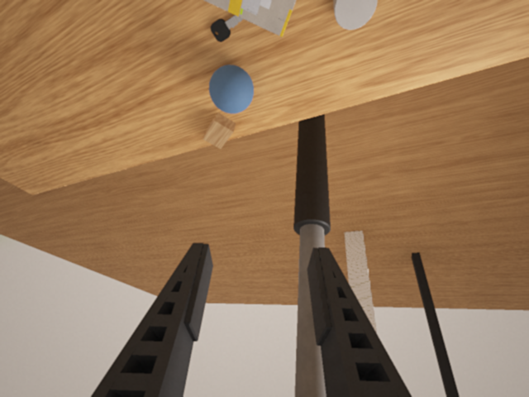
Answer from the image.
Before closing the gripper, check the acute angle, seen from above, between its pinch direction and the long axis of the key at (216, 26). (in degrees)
roughly 31°
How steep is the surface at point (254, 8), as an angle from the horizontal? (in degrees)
roughly 0°
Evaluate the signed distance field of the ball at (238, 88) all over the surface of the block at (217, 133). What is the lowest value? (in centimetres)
roughly 4 centimetres
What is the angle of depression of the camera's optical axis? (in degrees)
roughly 35°
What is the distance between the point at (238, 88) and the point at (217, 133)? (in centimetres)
roughly 11 centimetres
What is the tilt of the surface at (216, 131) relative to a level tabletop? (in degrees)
roughly 0°
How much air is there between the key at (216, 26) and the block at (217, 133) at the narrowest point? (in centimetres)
roughly 10 centimetres
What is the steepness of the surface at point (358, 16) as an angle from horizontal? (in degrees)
roughly 0°
